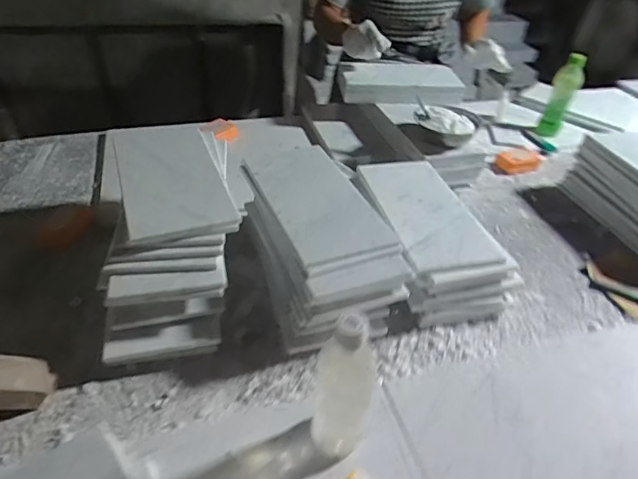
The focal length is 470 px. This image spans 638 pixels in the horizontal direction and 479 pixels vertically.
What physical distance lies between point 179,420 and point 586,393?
55.7 centimetres

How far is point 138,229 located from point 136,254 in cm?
3.4

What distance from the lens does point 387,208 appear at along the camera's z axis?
79.7 cm

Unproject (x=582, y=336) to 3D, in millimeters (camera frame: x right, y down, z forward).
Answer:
(416, 152, 734)

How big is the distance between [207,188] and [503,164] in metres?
0.762

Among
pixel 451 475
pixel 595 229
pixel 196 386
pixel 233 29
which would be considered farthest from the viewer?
pixel 233 29

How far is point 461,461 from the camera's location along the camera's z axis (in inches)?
22.16

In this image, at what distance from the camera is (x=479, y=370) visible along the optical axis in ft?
2.230

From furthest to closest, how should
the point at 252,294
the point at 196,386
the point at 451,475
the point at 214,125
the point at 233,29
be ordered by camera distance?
the point at 233,29 > the point at 214,125 > the point at 252,294 > the point at 196,386 > the point at 451,475

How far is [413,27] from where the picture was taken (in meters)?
1.468

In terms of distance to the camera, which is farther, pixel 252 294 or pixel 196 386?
pixel 252 294

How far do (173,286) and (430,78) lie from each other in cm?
85.7

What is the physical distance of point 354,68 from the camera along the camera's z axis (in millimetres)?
1258

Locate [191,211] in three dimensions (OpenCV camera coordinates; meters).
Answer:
(-0.184, -0.041, 0.668)

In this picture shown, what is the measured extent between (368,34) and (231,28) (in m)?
1.133

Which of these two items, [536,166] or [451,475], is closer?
[451,475]

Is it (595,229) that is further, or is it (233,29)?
(233,29)

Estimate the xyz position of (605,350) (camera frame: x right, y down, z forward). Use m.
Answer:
(0.440, 0.170, 0.716)

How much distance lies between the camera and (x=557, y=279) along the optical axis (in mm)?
837

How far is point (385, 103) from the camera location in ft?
3.824

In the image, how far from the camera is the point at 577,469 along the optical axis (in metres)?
0.566

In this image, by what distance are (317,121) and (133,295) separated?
2.470 ft

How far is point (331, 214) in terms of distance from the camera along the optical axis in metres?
0.711
